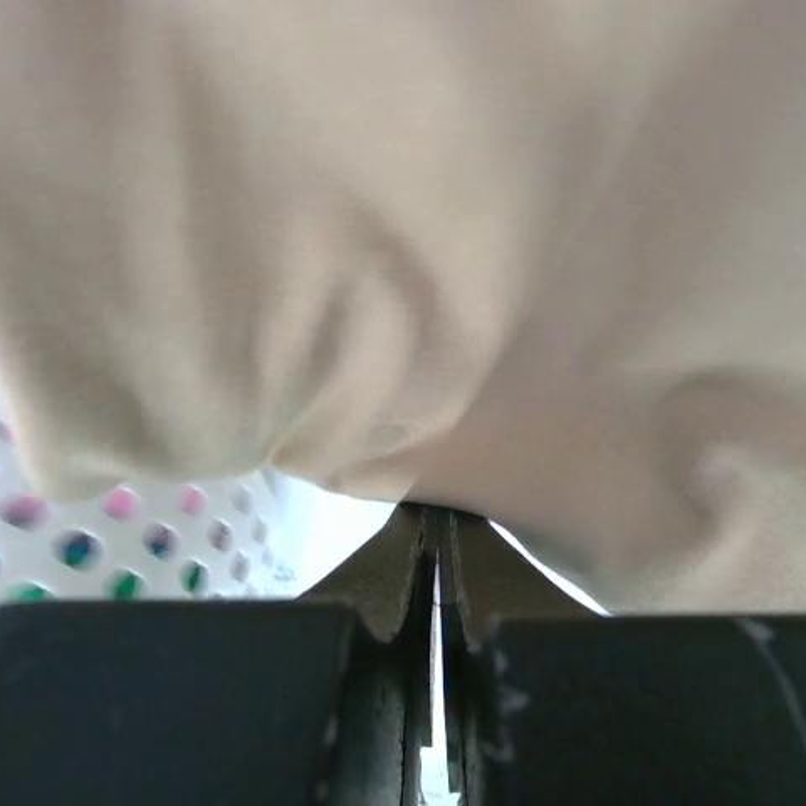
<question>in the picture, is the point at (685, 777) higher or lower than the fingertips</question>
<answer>Lower</answer>
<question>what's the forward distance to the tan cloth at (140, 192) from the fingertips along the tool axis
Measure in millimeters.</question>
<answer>36 mm</answer>
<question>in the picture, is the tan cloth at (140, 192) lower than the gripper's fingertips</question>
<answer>No</answer>
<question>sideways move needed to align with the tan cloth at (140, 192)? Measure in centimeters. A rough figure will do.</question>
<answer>Left: 6 cm</answer>
